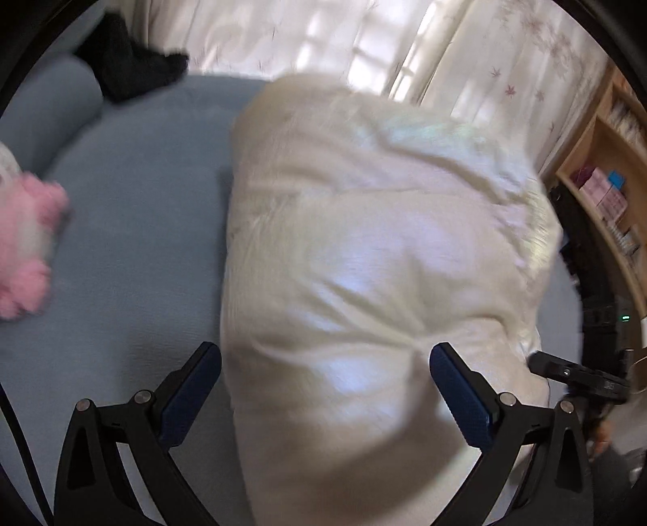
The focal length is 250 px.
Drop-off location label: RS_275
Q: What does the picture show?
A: A black two-jawed gripper is positioned over a puffy, shiny cream item lying on a blue-grey padded surface.
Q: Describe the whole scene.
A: A puffy cream item with a pearly sheen lies on a blue-grey padded surface, with the gripper's jaws in front of it. A pink and white plush item is at the left and a dark fuzzy item is at the upper left. Light curtains hang behind, and wooden shelving stands at the right.
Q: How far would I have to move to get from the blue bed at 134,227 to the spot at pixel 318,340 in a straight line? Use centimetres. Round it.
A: 22 cm
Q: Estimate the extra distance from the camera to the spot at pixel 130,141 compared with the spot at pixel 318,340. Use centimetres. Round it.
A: 16 cm
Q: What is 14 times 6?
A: 14 times 6 is 84.
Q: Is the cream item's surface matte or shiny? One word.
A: Shiny
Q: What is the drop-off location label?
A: RS_275
